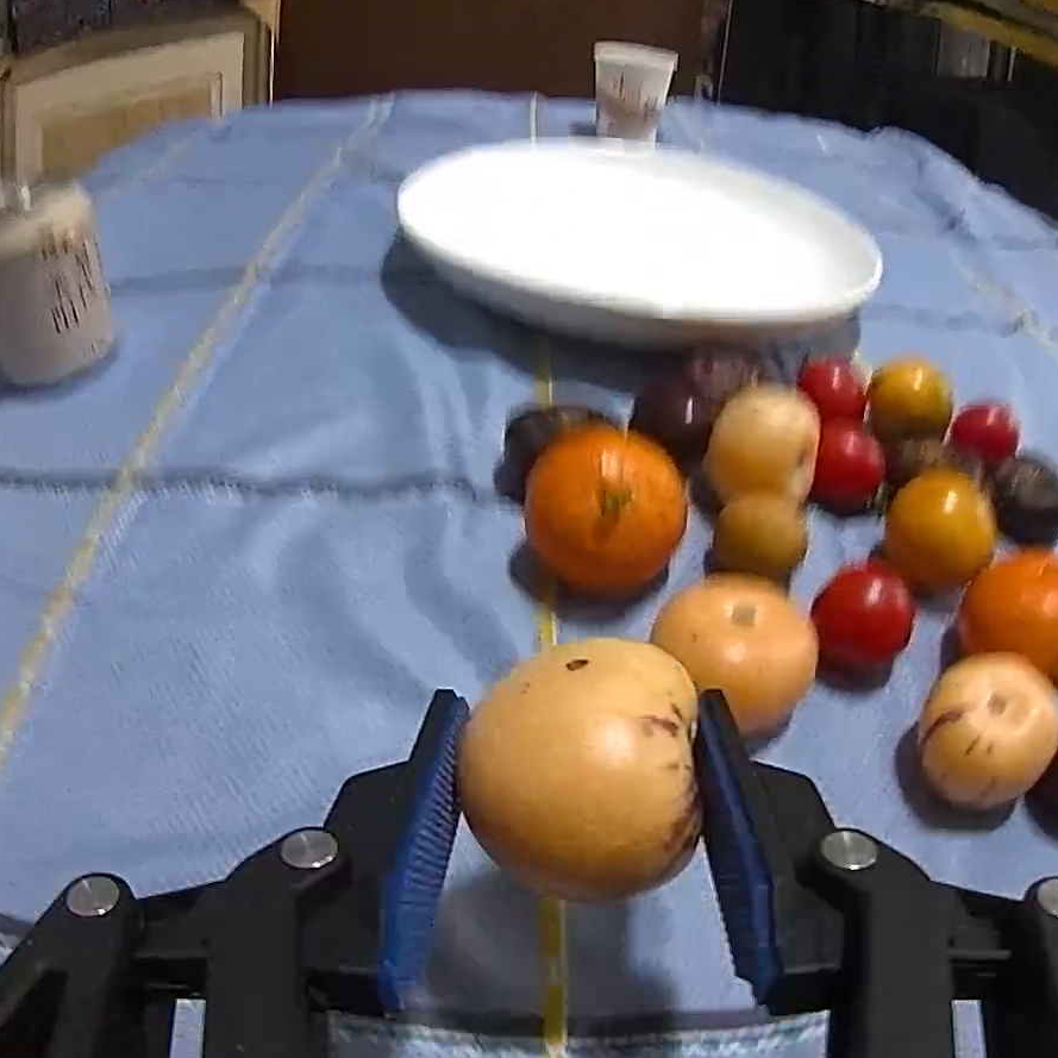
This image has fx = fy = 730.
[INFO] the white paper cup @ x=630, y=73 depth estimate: 52.3 centimeters
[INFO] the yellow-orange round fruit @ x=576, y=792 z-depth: 9.3 centimeters
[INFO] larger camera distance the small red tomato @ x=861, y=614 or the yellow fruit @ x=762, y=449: the yellow fruit
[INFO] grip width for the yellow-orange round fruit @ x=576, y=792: 3.4 centimeters
